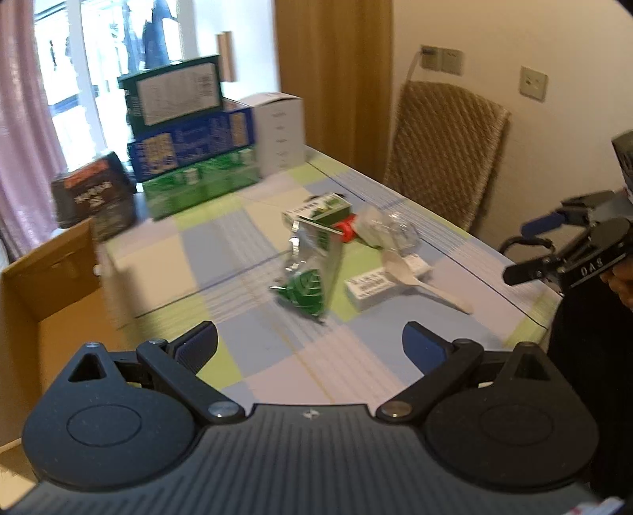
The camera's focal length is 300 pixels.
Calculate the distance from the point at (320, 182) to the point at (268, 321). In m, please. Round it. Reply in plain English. About 0.39 metres, straight-line.
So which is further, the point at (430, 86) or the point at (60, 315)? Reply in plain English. The point at (430, 86) is more distant.
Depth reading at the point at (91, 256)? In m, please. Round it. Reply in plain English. Close to 0.39 metres.
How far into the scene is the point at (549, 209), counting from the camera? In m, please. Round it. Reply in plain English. It's 0.69 metres away.
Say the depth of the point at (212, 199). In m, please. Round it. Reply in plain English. The depth is 0.63 metres.
